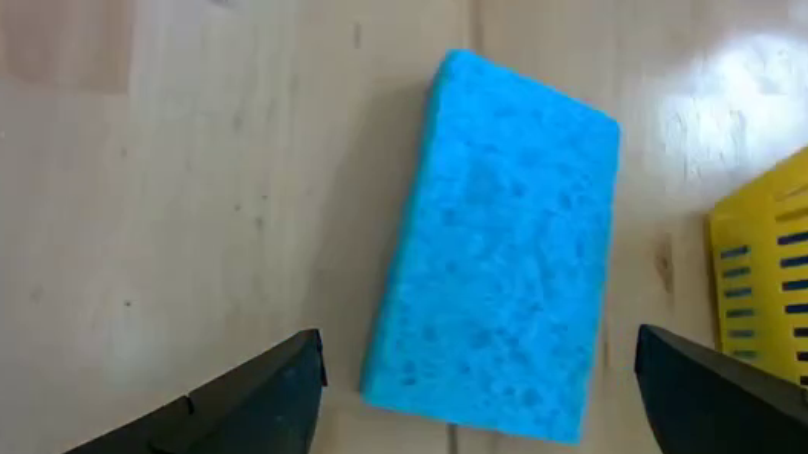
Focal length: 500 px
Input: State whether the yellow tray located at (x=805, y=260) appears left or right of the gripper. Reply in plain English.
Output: Right!
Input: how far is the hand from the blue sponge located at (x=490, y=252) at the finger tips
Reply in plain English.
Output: About 3.6 centimeters.
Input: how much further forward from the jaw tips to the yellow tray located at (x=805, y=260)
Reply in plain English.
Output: 4.2 centimeters forward.
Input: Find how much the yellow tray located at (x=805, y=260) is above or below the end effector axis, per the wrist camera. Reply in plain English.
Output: Shift 0.7 centimeters up to line up.
